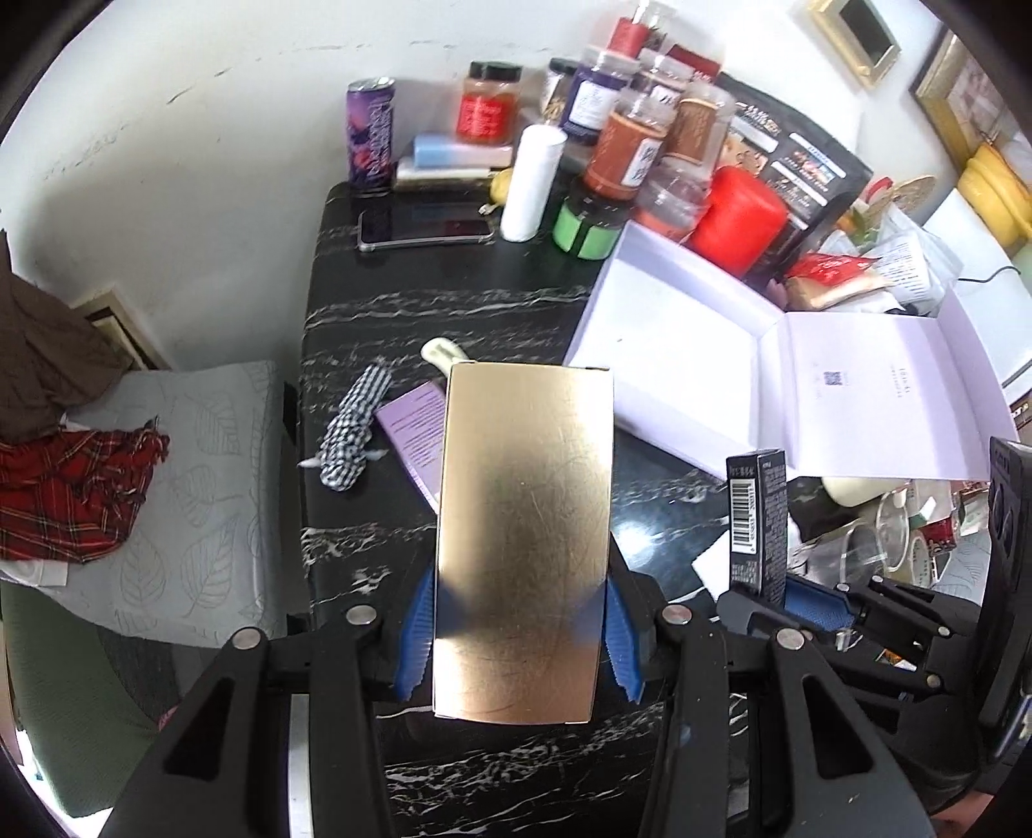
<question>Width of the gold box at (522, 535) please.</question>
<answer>Roughly 1.7 in.</answer>
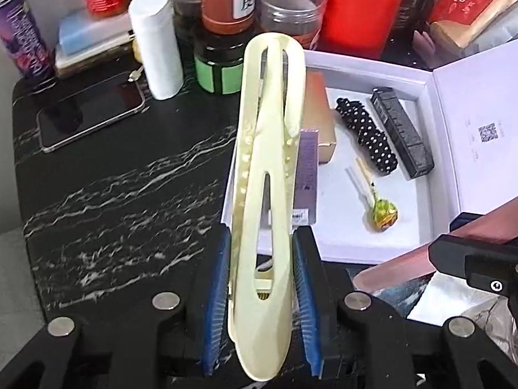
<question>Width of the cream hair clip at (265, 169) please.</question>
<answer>Roughly 0.8 in.</answer>
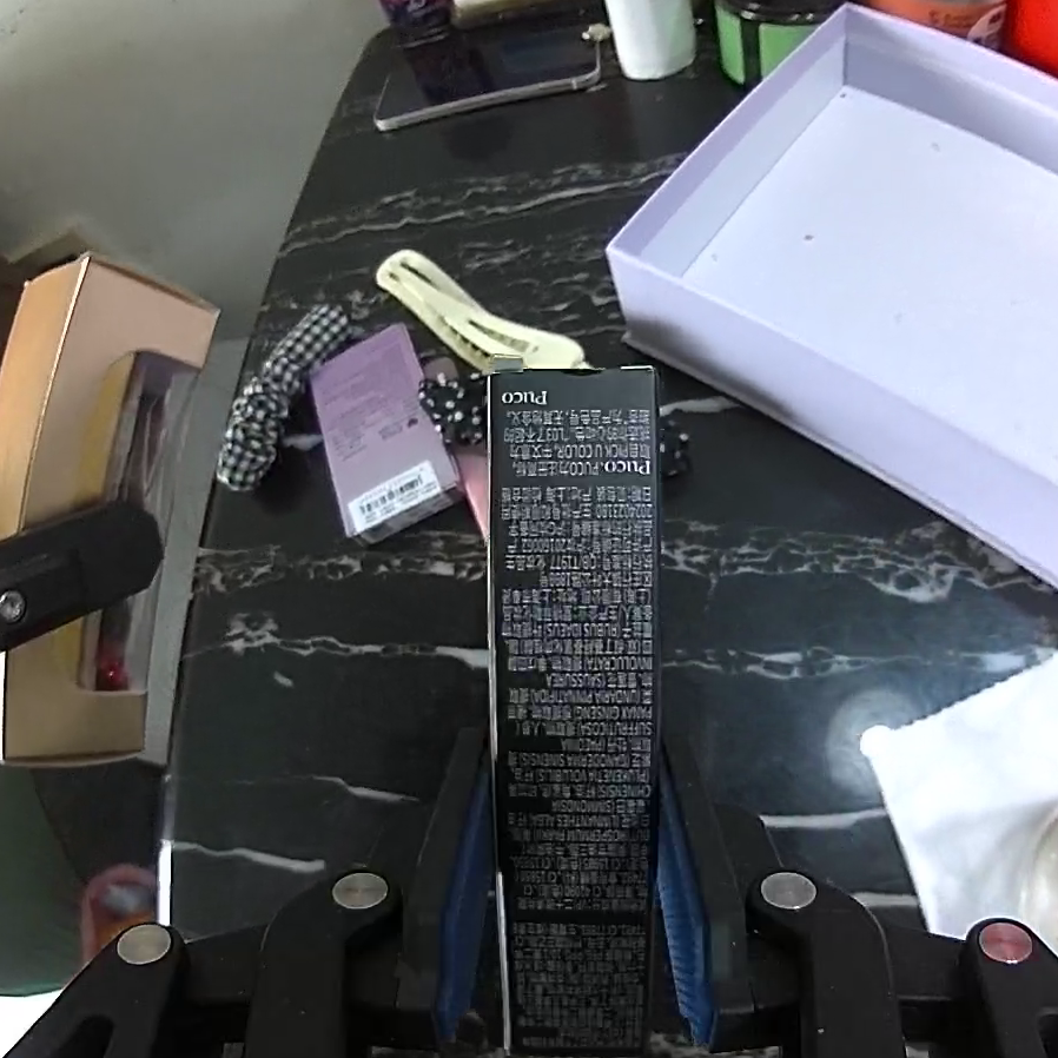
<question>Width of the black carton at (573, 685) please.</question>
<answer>Roughly 1.0 in.</answer>
